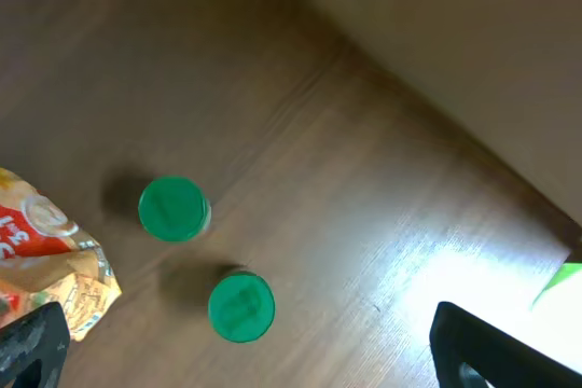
Q: The green-lidded jar near (x=174, y=203), left or right of the fingertips, and how much?
1) right: 80 millimeters
2) left: 80 millimeters
A: 2
Q: Robot self-check: advance 490 millimeters in gripper direction; still short of the green-lidded jar near (x=174, y=203)?
1) Yes
2) No
A: 2
